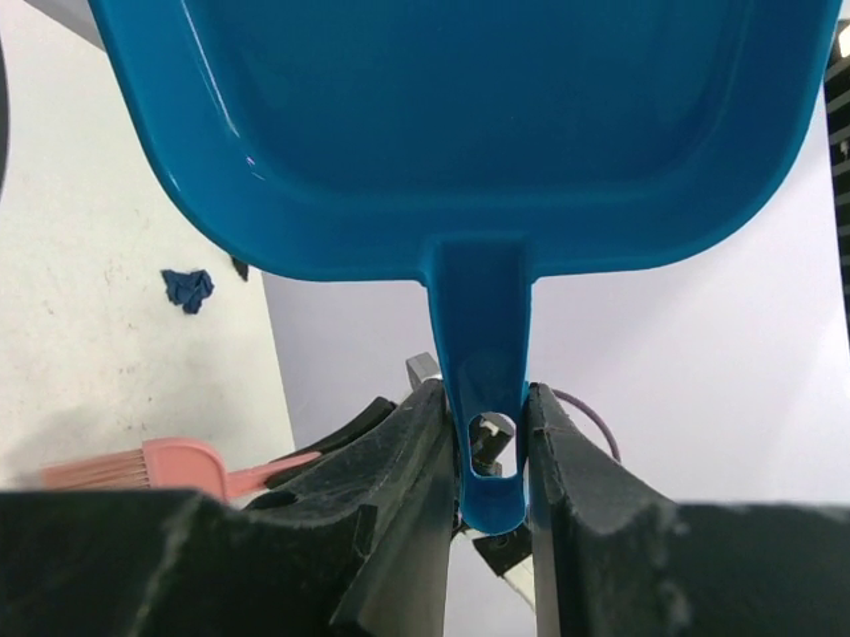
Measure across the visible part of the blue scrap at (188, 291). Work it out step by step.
Real span ~ 5.1 cm
Opposite edges: (166, 291), (211, 291)
Span in the image = 211 - 166 = 45 px
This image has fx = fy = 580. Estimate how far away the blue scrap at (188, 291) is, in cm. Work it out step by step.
Distance = focal length * real span / span in the image = 580 * 5.1 / 45 = 65.7 cm
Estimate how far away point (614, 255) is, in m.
0.116
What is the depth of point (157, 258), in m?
0.618
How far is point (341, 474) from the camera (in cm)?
8.5
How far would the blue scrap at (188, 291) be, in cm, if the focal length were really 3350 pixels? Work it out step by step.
Distance = focal length * real span / span in the image = 3350 * 5.1 / 45 = 379.7 cm
